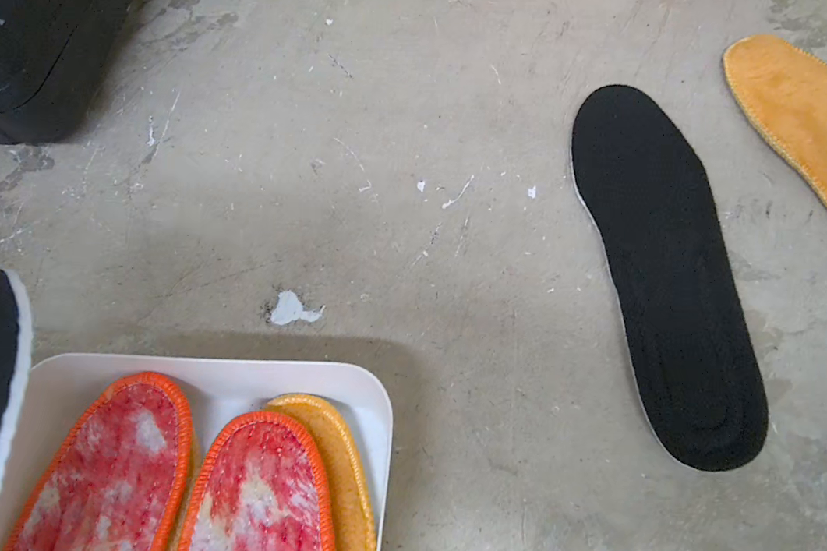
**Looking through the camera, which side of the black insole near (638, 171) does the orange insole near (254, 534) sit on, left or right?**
left

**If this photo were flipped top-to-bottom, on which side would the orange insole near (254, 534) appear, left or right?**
left

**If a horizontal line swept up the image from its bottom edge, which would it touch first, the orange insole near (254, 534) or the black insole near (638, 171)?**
the orange insole

